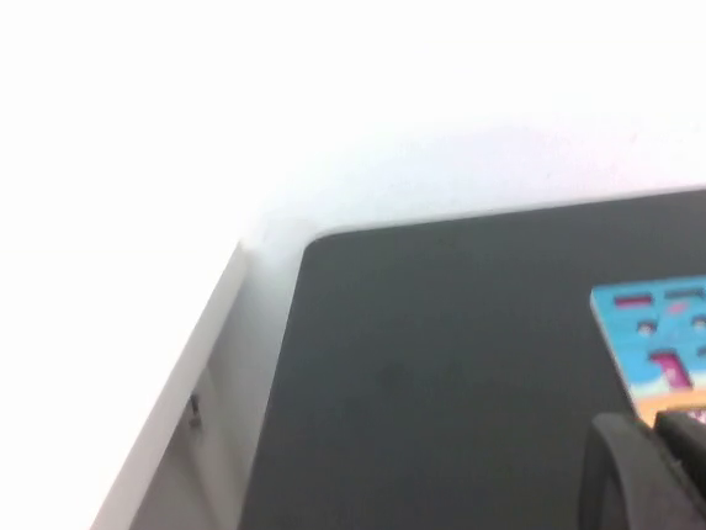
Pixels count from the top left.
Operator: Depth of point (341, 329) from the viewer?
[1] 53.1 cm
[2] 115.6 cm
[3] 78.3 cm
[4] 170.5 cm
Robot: [1] 53.1 cm
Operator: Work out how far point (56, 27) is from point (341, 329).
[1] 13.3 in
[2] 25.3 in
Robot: [1] 13.3 in
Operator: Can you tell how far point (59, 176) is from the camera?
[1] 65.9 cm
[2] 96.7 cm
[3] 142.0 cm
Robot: [1] 65.9 cm
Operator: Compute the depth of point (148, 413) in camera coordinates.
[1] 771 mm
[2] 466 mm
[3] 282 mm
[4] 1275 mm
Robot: [2] 466 mm
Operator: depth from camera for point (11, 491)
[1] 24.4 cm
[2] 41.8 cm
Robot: [2] 41.8 cm
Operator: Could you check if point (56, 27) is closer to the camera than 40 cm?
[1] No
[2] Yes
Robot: [1] No
